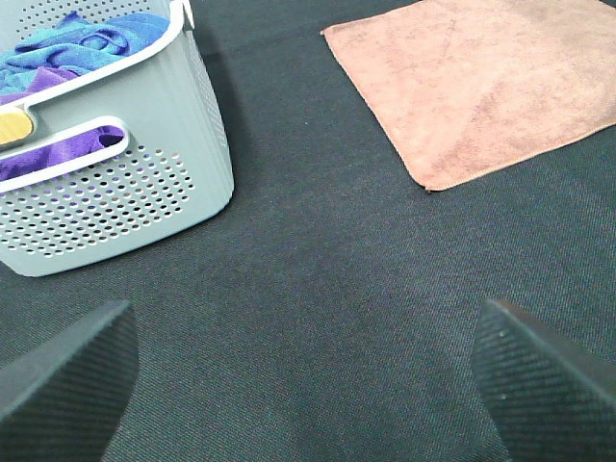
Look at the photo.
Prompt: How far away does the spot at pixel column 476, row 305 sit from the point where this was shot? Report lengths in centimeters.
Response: 38.1 cm.

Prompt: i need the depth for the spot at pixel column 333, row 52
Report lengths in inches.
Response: 25.2 in.

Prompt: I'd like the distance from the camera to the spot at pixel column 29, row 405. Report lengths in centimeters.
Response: 7.5 cm.

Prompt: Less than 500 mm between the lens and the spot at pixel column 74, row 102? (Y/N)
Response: Y.

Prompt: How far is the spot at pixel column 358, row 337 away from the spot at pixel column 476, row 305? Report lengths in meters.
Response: 0.098 m.

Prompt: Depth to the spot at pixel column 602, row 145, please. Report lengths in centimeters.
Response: 46.4 cm.

